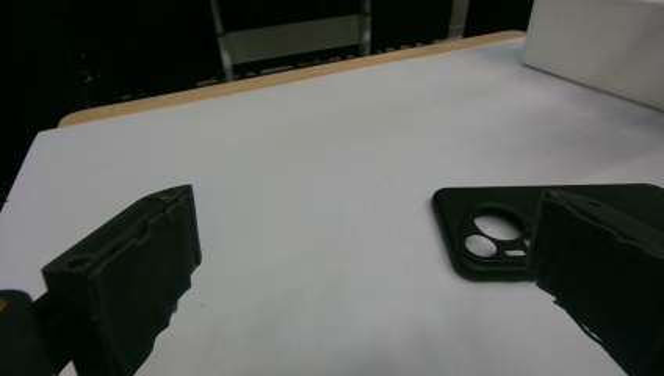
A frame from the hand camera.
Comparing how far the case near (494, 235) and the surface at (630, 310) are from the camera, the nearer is the surface at (630, 310).
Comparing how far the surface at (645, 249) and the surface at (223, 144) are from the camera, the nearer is the surface at (645, 249).
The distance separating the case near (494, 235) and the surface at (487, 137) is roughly 14 cm.
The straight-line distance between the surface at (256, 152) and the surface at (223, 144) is 4 cm.
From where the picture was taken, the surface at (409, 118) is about 35 cm away.
